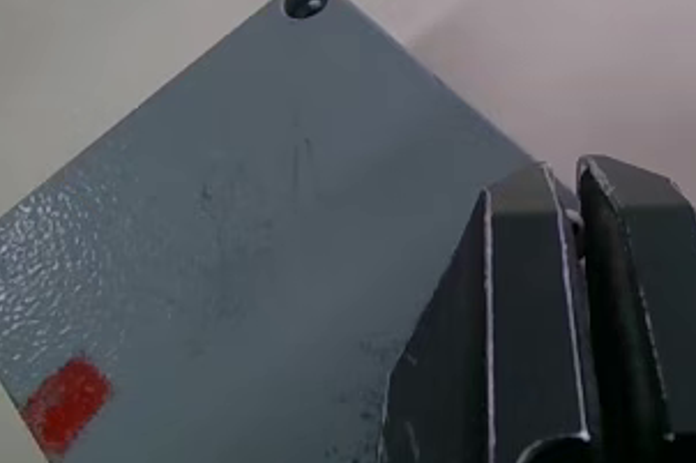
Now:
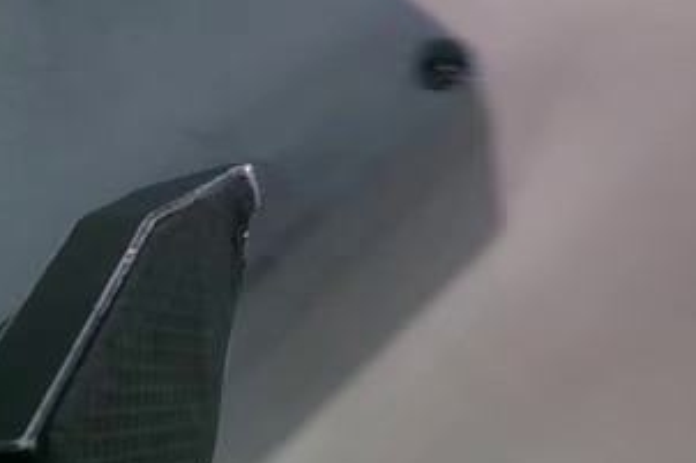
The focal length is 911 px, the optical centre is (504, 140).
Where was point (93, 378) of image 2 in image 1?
on the gripper
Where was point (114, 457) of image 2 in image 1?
on the gripper
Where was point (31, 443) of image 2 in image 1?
on the gripper
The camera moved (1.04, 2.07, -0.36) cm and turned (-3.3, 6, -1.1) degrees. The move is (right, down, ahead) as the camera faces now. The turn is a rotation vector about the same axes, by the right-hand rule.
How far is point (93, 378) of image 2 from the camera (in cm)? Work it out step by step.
In image 1: it moves with the camera, so can't triangulate
Estimated depth ≈ 6.4 cm
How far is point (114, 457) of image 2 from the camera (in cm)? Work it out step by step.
In image 1: it moves with the camera, so can't triangulate
Estimated depth ≈ 6.6 cm
